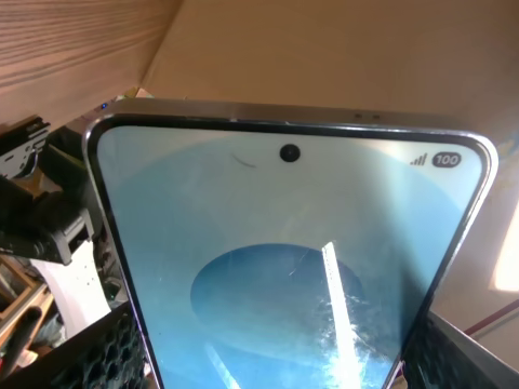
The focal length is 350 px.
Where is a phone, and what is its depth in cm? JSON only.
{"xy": [289, 217], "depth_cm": 6.7}
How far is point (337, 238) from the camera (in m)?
0.070
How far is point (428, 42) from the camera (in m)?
0.729
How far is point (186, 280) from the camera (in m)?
0.076
